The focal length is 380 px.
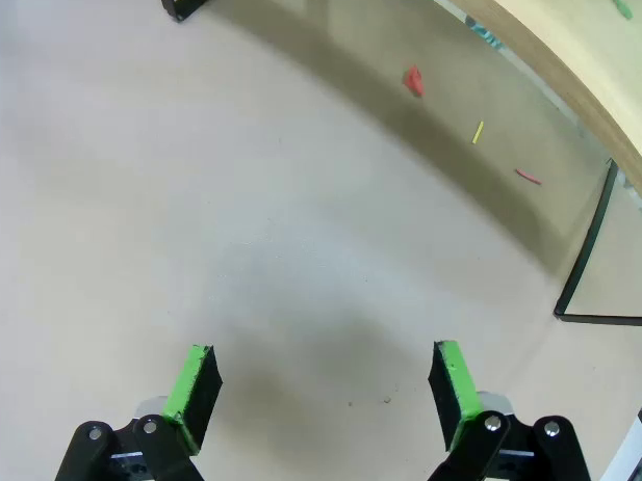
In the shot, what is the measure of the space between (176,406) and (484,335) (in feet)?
0.73

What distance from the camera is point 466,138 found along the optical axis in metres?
0.27

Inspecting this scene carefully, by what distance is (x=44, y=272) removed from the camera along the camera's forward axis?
0.22 m

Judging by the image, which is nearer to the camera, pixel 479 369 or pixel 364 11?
pixel 479 369

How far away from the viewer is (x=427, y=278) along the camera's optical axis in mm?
251

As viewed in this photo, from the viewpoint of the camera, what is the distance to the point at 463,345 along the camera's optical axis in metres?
0.25

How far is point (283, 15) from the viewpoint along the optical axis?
10.28 inches

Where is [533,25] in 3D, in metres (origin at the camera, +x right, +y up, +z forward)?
(0.075, 0.076, 0.103)

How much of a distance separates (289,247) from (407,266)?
0.262 ft

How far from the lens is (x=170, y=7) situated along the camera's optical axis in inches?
9.40

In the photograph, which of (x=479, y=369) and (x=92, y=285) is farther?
(x=479, y=369)

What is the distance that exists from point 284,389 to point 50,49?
1.097 ft

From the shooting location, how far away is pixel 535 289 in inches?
10.31

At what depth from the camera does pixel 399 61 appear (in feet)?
0.88

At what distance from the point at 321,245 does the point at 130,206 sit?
0.431ft

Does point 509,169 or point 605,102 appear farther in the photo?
point 509,169

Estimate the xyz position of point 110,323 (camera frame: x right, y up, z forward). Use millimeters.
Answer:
(-140, -55, 220)

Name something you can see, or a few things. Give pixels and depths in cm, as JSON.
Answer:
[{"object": "rack", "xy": [580, 43], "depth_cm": 10.3}]
